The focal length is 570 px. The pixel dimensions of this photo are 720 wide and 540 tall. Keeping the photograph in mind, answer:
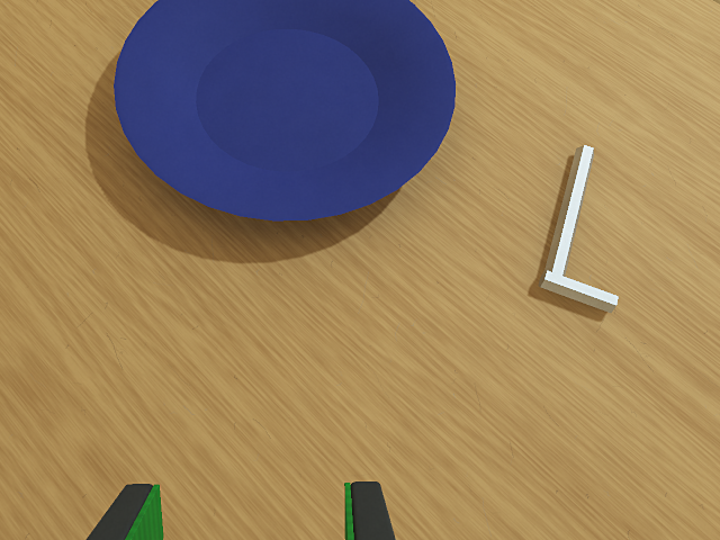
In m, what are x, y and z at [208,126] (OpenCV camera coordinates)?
(-0.077, -0.073, 0.287)

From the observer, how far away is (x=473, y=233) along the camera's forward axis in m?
0.280

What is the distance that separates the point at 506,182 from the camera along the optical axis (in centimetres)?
29.4

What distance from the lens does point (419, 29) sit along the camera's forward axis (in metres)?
0.309

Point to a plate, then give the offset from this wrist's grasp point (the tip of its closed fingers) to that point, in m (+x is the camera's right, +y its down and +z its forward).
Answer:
(285, 101), offset (-0.016, -0.142, 0.173)

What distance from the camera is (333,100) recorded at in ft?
0.988

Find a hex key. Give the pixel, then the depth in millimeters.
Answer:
(566, 240), 273 millimeters

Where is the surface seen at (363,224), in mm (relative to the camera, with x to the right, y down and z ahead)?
(2, -22, 276)

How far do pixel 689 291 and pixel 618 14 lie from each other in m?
0.182

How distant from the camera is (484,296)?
26.6cm

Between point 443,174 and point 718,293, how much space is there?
140 millimetres

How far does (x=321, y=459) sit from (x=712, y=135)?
0.886 ft

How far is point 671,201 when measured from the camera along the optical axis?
0.299 meters

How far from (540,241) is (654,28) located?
17.2cm

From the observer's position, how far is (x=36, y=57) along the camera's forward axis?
30.0 centimetres

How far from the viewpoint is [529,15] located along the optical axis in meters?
0.347
